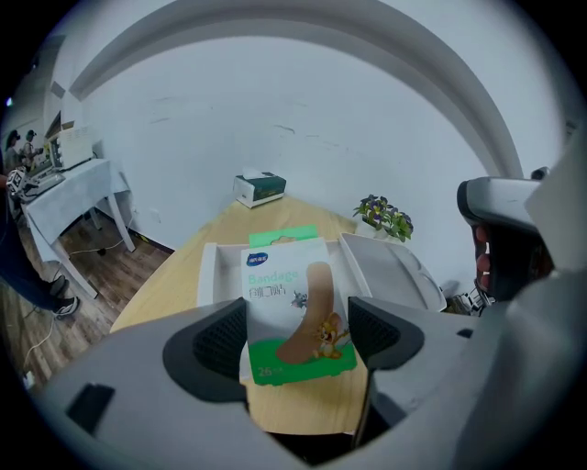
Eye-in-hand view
nearer item, the lid at (x=386, y=267) vs pixel (x=258, y=197) ... lid at (x=386, y=267)
farther one between pixel (x=171, y=230) and pixel (x=413, y=235) ... pixel (x=171, y=230)
